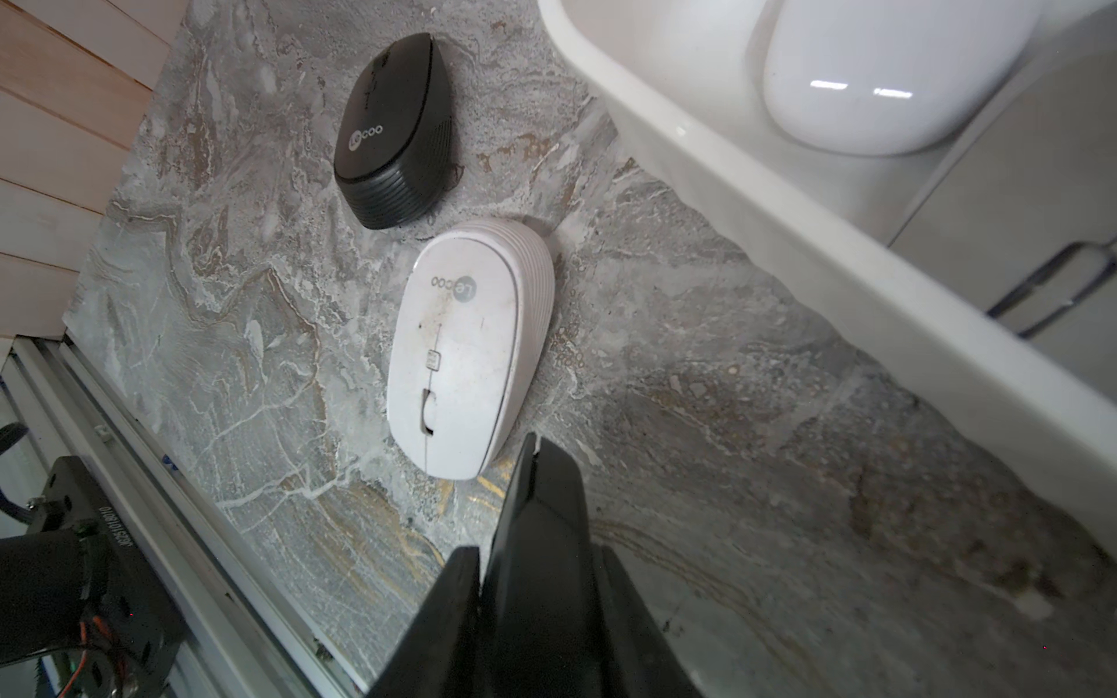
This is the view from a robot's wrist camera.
[request] Grasp planning: width of the white mouse seen at x=479, y=294? Give it in metres.
[reply] 0.057m
[request] Please, the length of the white mouse seen at x=479, y=294? Give it in metres.
[reply] 0.095m
[request] What is the distance between the camera and the white mouse seen at x=479, y=294? Give it in metres.
[reply] 0.138m
